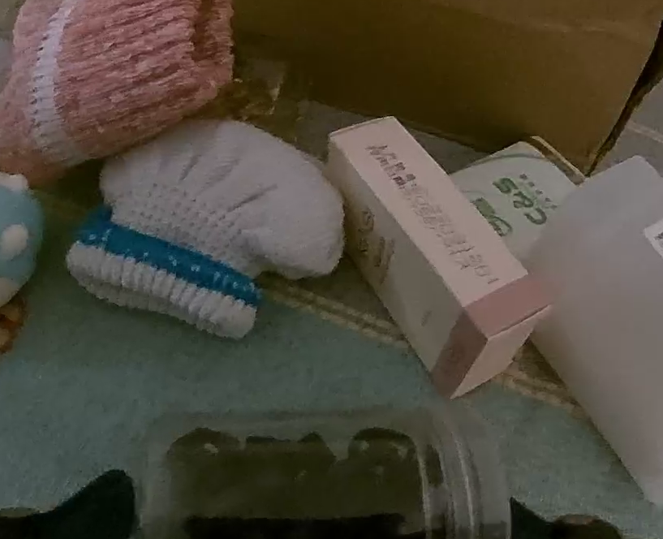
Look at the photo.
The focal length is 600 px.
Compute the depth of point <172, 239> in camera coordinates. That's 180 mm.
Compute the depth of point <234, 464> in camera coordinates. That's 107 mm.
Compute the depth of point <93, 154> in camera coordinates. That's 184 mm.
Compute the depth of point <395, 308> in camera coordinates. That's 192 mm.
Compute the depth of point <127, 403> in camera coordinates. That's 177 mm.
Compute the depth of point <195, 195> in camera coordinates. That's 182 mm.
